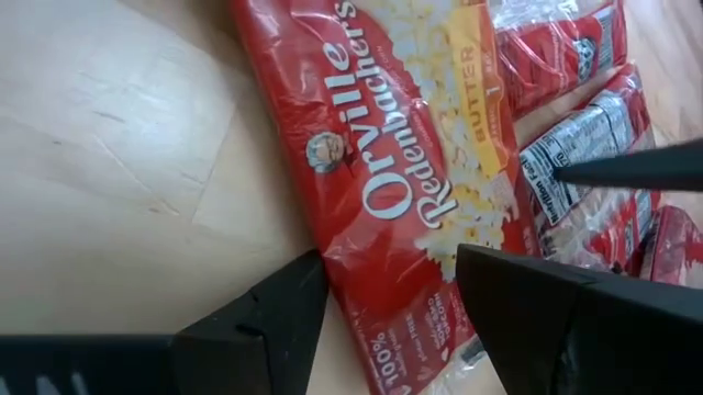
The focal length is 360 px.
Query: Less than 7 cm between the lens and the point at <313, 304>? Format: JSON
Result: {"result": false}
Query: Less than 4 cm between the lens and the point at <37, 191>? Format: JSON
Result: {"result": false}
Query: Less than 5.8 cm between the lens and the point at <478, 326>? Format: JSON
Result: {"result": false}
Query: Less than 20 cm between the lens and the point at <469, 158>? Format: JSON
Result: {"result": true}
Query: Less than 20 cm between the lens and the point at <137, 151>? Format: JSON
Result: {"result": true}
